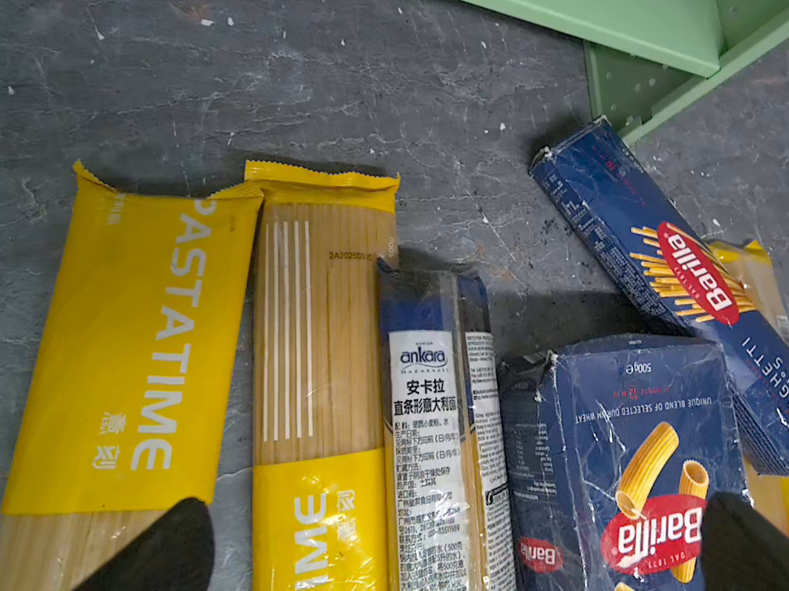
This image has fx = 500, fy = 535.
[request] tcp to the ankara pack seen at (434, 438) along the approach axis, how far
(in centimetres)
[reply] Still 13.1 cm.
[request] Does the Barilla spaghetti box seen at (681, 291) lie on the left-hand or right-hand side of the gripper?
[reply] It's right for the Barilla spaghetti box seen at (681, 291).
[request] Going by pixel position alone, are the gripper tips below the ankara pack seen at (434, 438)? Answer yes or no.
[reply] Yes.
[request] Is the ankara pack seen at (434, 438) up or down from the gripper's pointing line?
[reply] For pointing at the ankara pack seen at (434, 438), the required vertical shift in the end effector's frame is down.
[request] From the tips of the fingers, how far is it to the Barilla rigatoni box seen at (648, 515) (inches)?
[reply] I'd put it at 9.3 in.
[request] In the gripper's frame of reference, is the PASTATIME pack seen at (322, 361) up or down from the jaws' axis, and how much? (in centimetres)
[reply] The gripper's vertical error to the PASTATIME pack seen at (322, 361), expressed in its own frame, is 8.4 cm down.
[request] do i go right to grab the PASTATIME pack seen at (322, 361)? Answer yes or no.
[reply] No
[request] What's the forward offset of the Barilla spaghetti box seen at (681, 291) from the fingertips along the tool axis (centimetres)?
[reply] 24.2 cm more.
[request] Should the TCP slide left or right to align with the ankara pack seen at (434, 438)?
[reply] Left.
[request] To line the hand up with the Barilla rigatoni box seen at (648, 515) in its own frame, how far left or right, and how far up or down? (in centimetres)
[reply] The in-plane displacement from the gripper axis to the Barilla rigatoni box seen at (648, 515) amounts to 10.9 cm right and 16.8 cm down.
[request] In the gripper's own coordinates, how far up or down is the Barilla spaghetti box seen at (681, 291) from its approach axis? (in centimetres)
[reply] The gripper's vertical error to the Barilla spaghetti box seen at (681, 291), expressed in its own frame, is 9.8 cm down.
